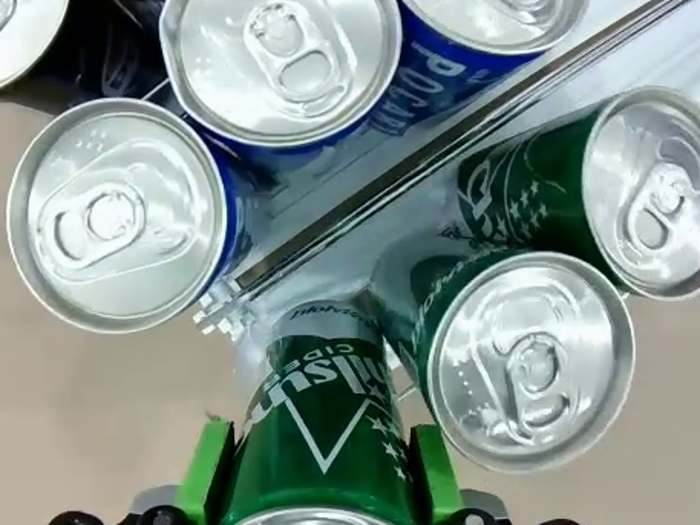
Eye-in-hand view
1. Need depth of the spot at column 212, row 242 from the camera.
Its depth is about 0.111 meters.
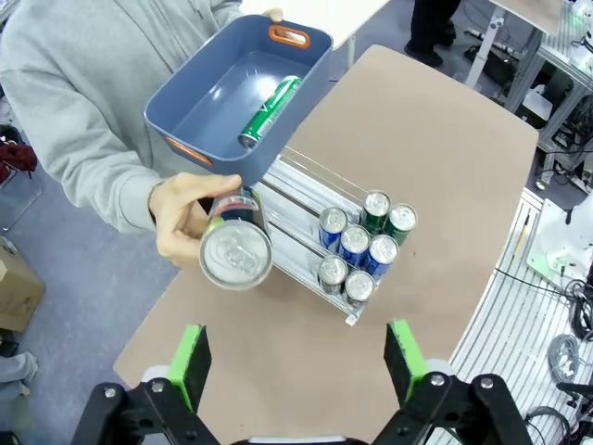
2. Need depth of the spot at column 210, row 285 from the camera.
Its depth is about 0.709 meters.
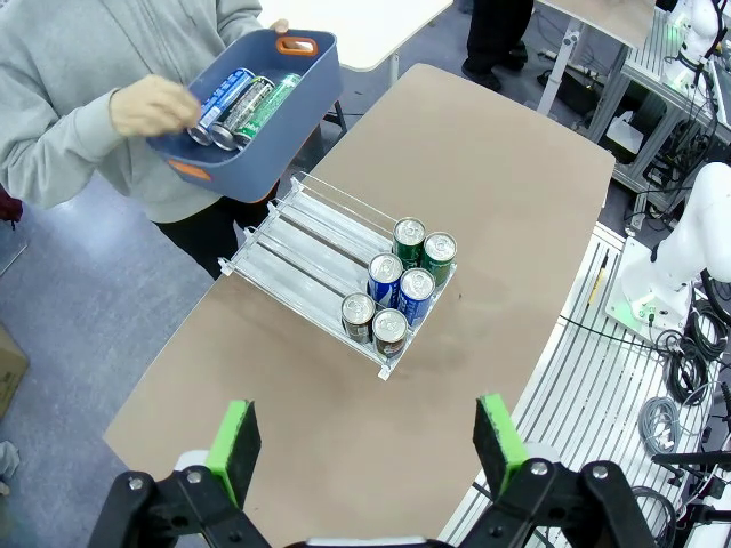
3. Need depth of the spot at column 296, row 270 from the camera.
Its depth is about 0.767 meters.
